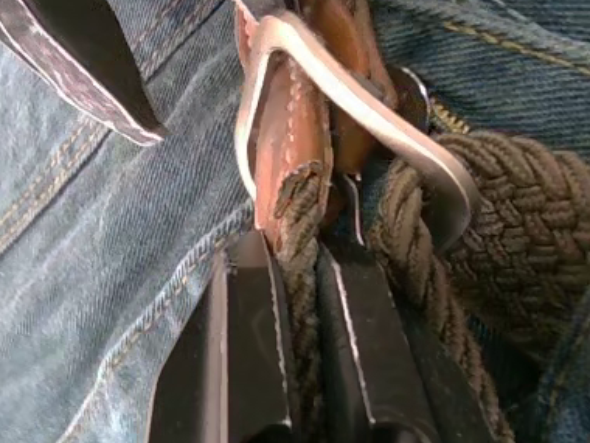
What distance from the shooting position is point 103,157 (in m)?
0.161

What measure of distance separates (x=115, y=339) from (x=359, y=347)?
0.325ft

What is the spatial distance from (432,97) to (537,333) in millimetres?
42

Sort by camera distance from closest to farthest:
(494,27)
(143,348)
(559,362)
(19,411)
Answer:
(559,362)
(494,27)
(143,348)
(19,411)

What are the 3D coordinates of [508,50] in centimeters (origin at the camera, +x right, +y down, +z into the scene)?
(3.4, -2.8, 10.2)

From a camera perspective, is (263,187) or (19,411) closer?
(263,187)

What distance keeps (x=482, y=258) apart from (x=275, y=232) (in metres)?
0.029

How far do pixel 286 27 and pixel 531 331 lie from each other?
0.056 m

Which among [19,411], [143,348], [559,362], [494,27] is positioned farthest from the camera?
[19,411]

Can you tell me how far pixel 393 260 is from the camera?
8.2 centimetres

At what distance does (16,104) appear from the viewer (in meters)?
0.195

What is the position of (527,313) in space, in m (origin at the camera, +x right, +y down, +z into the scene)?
(0.032, 0.013, 0.088)

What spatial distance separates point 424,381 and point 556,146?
0.160 ft

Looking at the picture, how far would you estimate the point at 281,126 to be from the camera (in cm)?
9.5

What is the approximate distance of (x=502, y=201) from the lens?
8.7cm

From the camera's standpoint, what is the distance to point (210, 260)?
0.132m

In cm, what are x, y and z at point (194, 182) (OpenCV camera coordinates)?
(-2.3, -0.9, 13.8)

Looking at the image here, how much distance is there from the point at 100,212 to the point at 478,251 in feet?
0.347

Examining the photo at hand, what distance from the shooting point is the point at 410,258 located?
0.268ft

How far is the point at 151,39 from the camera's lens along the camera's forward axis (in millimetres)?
153

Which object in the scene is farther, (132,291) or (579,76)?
(132,291)

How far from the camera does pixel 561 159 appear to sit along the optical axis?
3.44 inches

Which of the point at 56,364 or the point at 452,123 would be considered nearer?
the point at 452,123
